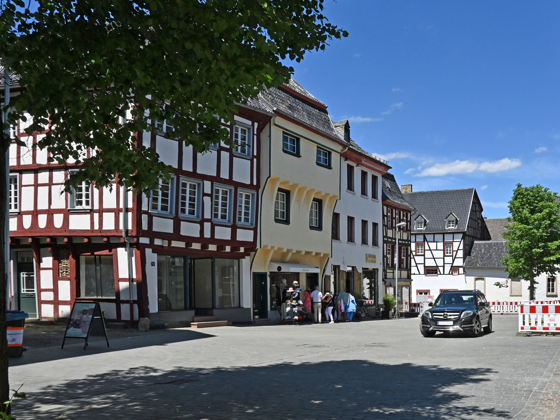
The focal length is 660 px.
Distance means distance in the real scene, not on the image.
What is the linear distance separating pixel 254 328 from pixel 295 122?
1063 centimetres

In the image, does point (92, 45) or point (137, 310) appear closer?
point (92, 45)

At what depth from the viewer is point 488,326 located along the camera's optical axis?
23867 mm

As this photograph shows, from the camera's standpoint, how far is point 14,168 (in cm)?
2452

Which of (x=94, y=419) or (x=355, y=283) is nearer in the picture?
(x=94, y=419)

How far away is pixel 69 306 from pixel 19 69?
54.2 ft

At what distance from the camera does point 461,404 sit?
8799mm

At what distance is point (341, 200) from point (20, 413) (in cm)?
3158

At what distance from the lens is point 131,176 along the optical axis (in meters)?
10.3

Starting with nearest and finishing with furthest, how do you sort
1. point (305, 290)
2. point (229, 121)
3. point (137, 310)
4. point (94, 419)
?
point (94, 419) → point (229, 121) → point (137, 310) → point (305, 290)

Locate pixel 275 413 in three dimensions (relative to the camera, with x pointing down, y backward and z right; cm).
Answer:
(254, -830, -5)

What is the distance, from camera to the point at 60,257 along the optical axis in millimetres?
24585

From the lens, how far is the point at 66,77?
891 centimetres

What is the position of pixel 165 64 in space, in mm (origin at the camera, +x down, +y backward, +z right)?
(-1969, -8983, -1543)

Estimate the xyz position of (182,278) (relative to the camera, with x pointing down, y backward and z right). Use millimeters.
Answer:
(2668, -26012, -3808)

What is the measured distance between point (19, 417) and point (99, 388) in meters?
2.20

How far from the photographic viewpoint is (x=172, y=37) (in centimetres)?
880

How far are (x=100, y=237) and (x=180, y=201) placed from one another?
3.28 m

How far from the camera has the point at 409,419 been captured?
310 inches

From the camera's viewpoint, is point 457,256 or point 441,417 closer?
point 441,417

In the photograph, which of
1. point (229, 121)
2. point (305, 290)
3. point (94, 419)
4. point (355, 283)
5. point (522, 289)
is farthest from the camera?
point (522, 289)

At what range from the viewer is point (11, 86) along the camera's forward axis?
2349cm

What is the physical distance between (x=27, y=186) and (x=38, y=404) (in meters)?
16.8
